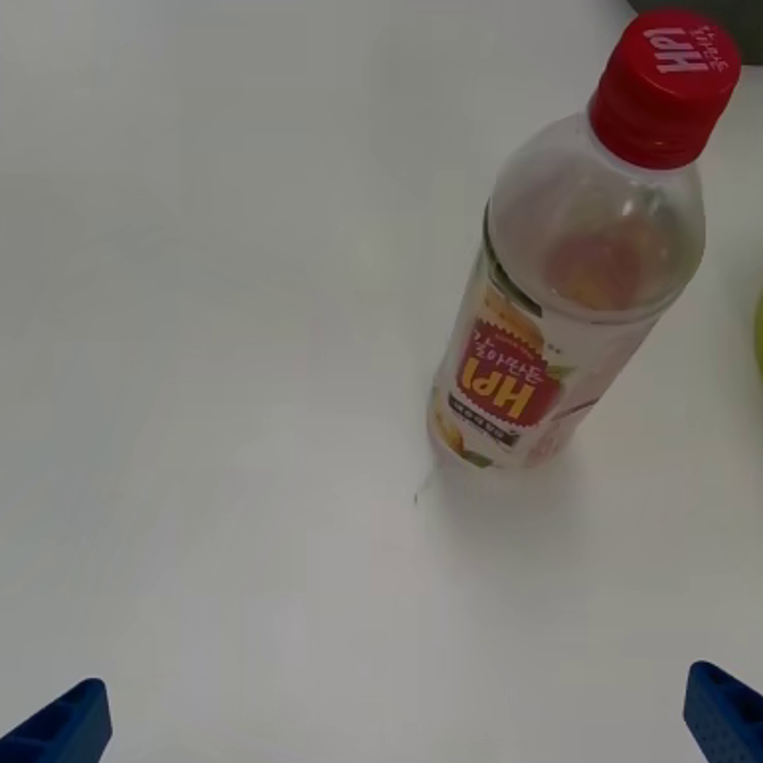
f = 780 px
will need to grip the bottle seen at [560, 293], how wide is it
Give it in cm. 6.3 centimetres
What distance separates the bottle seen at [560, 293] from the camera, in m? 0.226 metres
